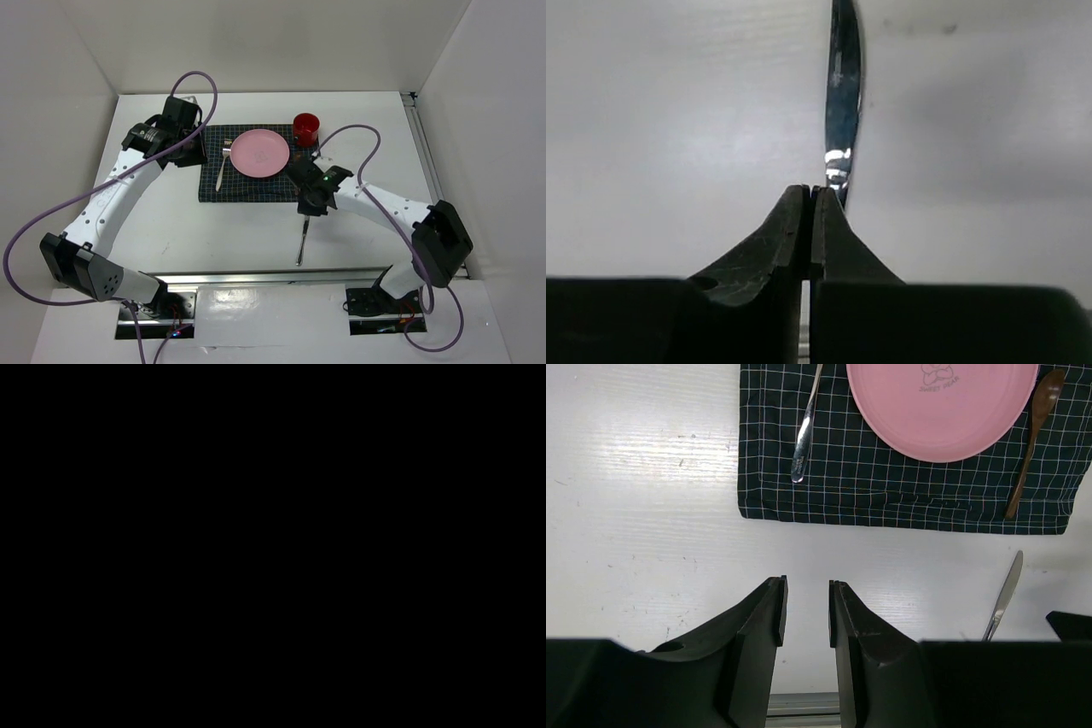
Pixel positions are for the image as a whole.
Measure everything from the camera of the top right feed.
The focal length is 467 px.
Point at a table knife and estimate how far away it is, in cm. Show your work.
Position in the image: (841, 85)
Endpoints: (827, 92), (861, 94)
Apparent span = sqrt((861 - 827)^2 + (94 - 92)^2) = 34 px
Real span ≈ 1.6 cm
Depth = focal length * real span / apparent span = 467 * 1.6 / 34 = 22.0 cm
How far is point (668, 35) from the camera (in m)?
0.210
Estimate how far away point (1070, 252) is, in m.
0.240
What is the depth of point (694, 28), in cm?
20.8
